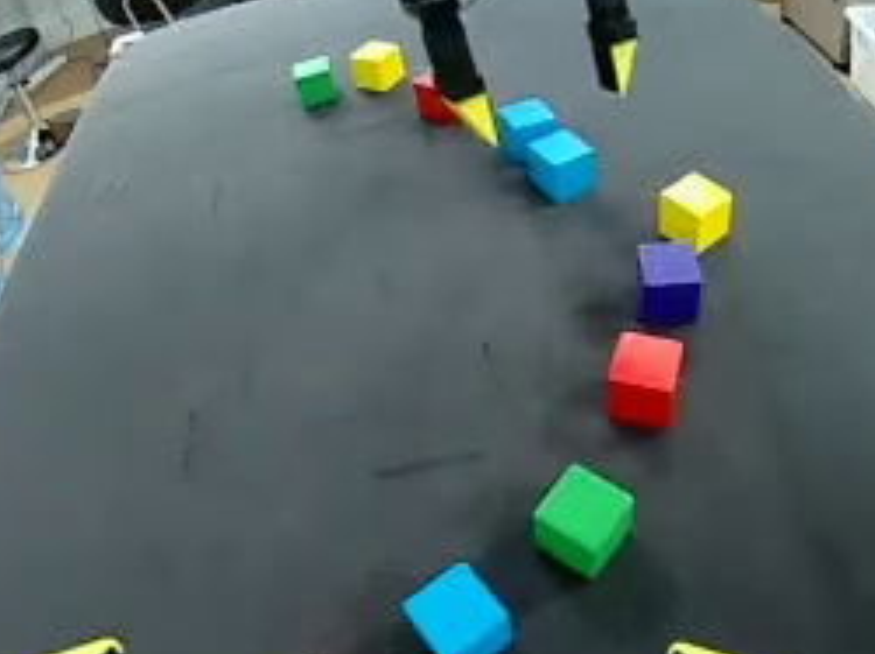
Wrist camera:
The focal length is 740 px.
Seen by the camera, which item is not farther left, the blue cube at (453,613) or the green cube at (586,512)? the green cube
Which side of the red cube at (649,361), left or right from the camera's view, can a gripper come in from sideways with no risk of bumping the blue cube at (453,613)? right
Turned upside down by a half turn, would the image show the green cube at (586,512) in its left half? yes
